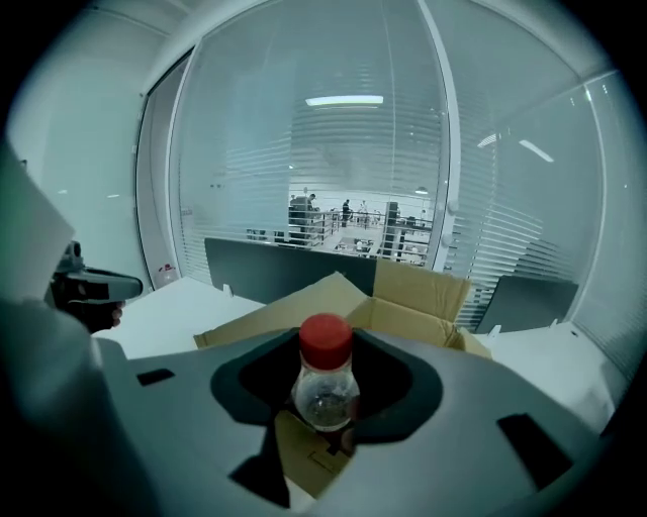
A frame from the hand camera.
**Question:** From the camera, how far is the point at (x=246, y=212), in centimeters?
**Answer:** around 55.4 centimeters

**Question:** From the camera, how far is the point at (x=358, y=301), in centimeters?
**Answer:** around 29.4 centimeters

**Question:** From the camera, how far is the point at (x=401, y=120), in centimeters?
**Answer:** around 33.0 centimeters

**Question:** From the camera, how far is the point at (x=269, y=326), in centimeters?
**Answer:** around 18.6 centimeters

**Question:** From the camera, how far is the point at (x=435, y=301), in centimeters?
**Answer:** around 22.9 centimeters

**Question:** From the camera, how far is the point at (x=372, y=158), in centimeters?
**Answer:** around 39.1 centimeters

